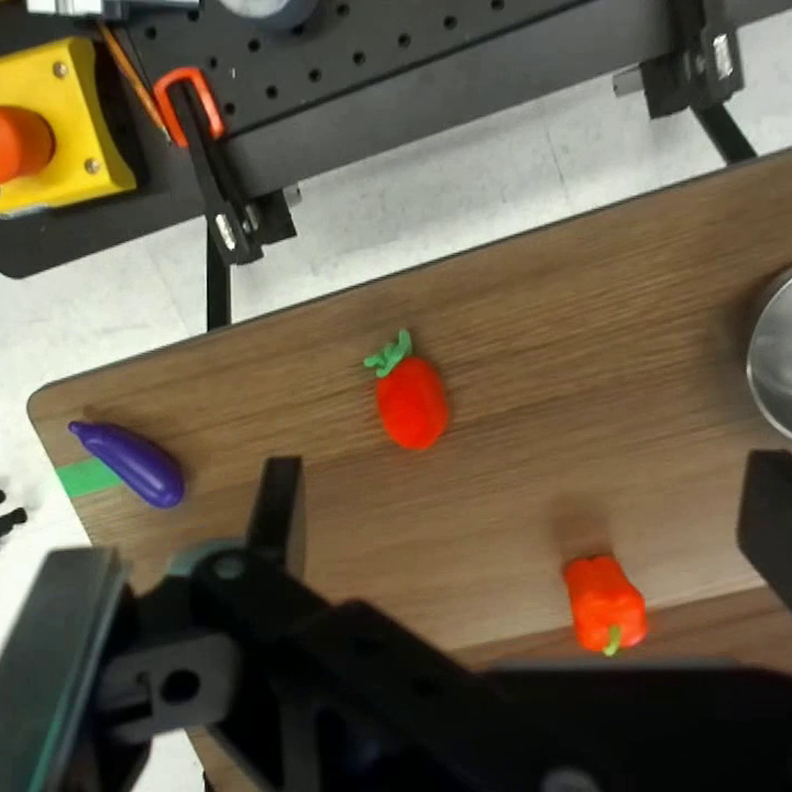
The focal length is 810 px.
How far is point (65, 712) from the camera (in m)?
0.086
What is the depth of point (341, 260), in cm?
120.0
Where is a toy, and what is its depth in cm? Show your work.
Position in the image: (413, 410)
Edges: (392, 344), (426, 446)
Size in the image = √((426 − 392)² + (446 − 344)²) = 108 px
Actual size ≈ 6.6 cm
Depth = focal length × actual size ÷ size in the image = 810 × 6.6 ÷ 108 = 49.5 cm
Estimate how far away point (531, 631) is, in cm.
60.3
